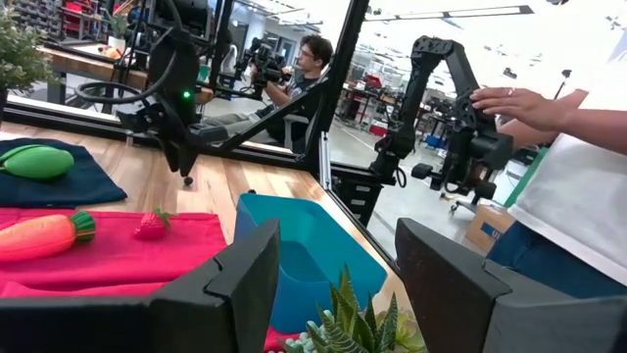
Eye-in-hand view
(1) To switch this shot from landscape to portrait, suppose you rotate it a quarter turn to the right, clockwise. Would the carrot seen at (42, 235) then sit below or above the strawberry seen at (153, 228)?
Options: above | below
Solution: above
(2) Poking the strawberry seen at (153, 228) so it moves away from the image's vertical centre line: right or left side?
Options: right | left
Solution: right
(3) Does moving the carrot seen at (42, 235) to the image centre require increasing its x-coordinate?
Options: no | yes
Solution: yes
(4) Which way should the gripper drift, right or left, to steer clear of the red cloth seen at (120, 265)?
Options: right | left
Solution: right
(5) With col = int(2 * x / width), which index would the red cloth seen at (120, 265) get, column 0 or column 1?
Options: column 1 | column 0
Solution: column 0
